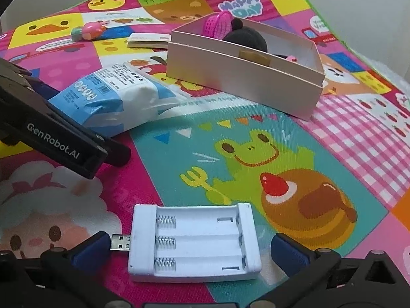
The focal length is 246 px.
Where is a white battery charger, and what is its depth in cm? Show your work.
Location: (194, 244)
Edges: (128, 243), (258, 242)
Size in the image = sqrt((258 - 128)^2 + (243 - 242)^2) = 130 px
True size ≈ 6.9 cm
Depth = focal length * true size / size in the image = 246 * 6.9 / 130 = 13.1 cm
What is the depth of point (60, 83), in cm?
27.8
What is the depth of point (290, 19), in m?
0.62
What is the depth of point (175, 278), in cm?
11.8
